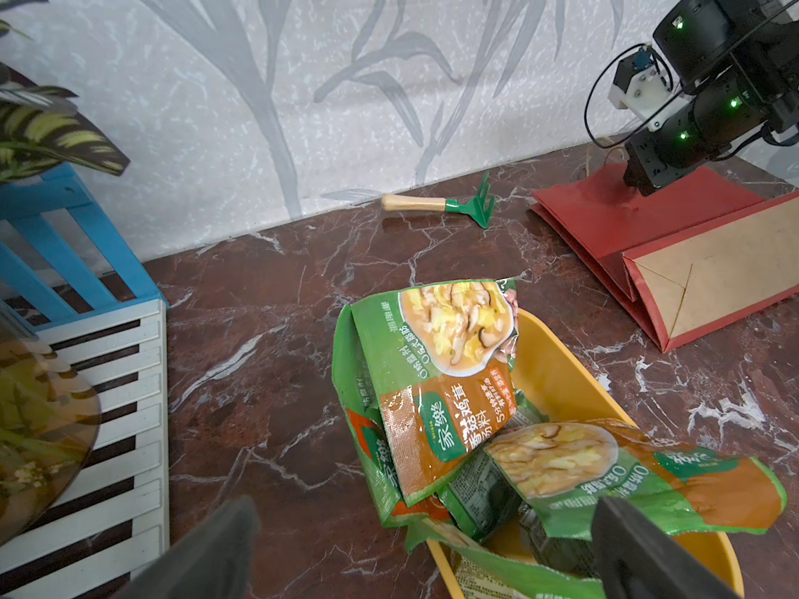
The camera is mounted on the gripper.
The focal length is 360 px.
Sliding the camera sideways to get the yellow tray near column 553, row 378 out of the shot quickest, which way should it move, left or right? left
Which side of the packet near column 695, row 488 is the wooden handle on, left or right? left
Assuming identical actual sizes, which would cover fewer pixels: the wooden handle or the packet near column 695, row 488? the wooden handle
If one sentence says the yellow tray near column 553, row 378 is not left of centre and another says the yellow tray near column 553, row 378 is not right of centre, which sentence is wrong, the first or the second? the second
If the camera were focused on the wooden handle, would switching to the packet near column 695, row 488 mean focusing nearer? yes
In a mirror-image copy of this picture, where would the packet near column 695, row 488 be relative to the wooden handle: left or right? left
